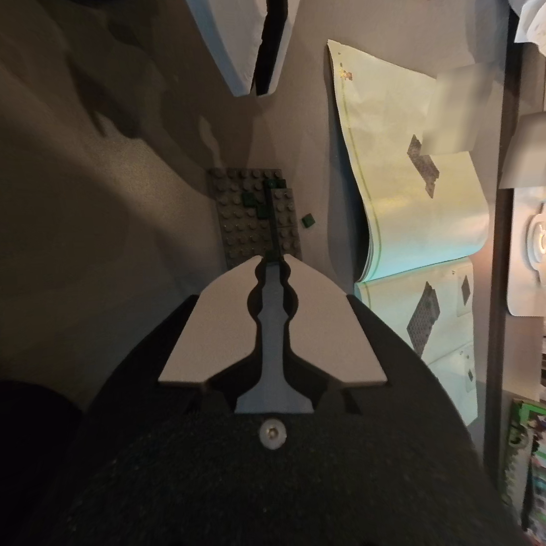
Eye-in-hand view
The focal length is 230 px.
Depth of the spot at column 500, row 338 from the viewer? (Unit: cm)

31.4 cm

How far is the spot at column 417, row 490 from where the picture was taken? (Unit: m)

0.042 m

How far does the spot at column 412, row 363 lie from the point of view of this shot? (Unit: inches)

2.7 in

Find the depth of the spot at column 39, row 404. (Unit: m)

0.101 m

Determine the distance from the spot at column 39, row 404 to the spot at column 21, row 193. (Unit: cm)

9.4 cm

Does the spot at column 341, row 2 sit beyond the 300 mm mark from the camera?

no

